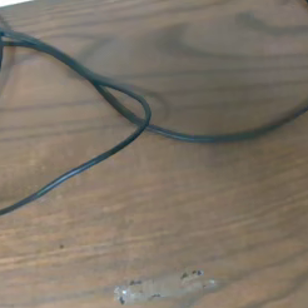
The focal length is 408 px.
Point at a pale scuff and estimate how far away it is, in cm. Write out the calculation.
Location: (159, 289)
Opposite edges: (114, 296), (212, 278)
Span in pixels = sqrt((212 - 114)**2 + (296 - 278)**2) = 100 px
Actual span ~ 8.1 cm
Depth = focal length * actual span / span in pixels = 408 * 8.1 / 100 = 33.0 cm
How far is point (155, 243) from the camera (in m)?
0.338
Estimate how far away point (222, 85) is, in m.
0.369
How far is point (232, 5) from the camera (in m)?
0.391
